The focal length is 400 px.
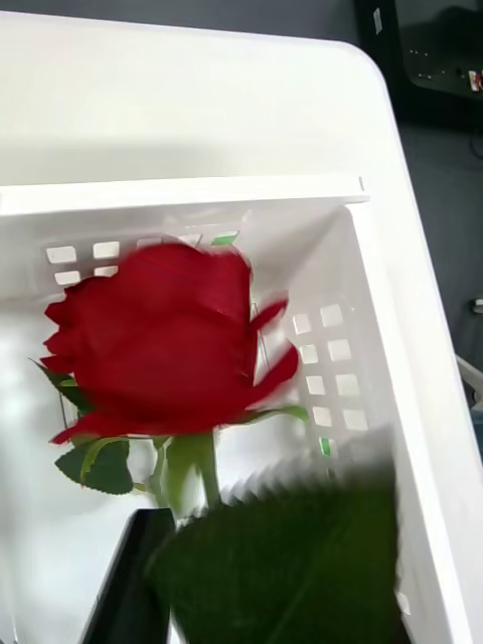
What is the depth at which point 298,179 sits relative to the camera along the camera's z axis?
0.750 feet

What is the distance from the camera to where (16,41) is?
0.302 m

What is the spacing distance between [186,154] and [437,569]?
0.352 metres

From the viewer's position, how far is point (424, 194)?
1.319 metres

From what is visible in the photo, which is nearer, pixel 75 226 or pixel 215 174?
pixel 75 226

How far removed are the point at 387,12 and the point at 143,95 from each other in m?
1.329

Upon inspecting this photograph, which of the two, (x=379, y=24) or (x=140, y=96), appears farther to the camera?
(x=379, y=24)

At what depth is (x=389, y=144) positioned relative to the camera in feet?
1.366

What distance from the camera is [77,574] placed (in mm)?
263

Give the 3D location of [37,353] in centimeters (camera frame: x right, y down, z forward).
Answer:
(-13.8, 2.1, 27.3)

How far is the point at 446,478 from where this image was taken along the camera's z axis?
1.252 feet

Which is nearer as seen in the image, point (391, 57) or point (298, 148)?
point (298, 148)

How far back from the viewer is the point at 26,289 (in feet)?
0.858

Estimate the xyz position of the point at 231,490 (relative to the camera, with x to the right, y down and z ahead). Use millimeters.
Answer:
(-3, 130, 307)

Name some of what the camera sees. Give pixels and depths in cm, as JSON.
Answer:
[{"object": "perforated white box", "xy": [332, 353], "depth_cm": 29.2}]

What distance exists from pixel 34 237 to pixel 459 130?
5.434ft

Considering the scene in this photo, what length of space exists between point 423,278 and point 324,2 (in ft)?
4.815

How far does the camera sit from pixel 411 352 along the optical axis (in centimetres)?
38.8
